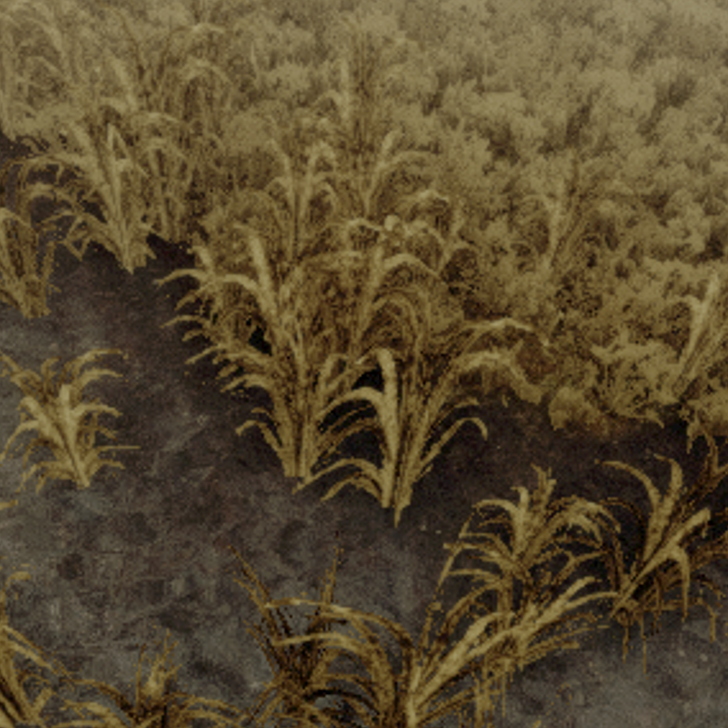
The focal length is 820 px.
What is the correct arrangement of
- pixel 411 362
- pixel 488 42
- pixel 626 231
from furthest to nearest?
pixel 488 42
pixel 626 231
pixel 411 362

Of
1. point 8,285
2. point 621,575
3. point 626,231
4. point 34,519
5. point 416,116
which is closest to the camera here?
point 621,575

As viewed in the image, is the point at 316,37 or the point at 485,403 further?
the point at 316,37

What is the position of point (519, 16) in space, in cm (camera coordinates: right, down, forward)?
(174, -389, 864)

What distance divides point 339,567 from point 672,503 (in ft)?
6.89

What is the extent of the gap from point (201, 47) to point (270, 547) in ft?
13.0

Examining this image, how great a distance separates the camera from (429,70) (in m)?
8.05

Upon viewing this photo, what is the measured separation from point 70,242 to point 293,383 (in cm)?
239

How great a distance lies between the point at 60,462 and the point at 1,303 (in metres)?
1.71

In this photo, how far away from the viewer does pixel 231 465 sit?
5624mm

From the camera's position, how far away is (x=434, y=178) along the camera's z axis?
715 centimetres

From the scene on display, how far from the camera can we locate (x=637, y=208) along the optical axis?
7.30m

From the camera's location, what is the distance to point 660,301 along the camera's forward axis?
619cm

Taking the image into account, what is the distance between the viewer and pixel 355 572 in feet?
17.1

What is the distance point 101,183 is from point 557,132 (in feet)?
14.3

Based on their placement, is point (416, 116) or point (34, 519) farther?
point (416, 116)

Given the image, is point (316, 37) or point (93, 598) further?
point (316, 37)

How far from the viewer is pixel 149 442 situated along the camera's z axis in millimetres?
5704

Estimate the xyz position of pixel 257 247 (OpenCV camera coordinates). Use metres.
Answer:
(-0.55, -0.67, 4.64)

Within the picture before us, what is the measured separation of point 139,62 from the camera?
5511 mm

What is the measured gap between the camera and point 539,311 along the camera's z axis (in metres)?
6.39

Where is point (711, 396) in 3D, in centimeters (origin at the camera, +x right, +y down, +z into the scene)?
(256, 23, 572)

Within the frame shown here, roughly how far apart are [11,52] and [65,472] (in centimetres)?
332
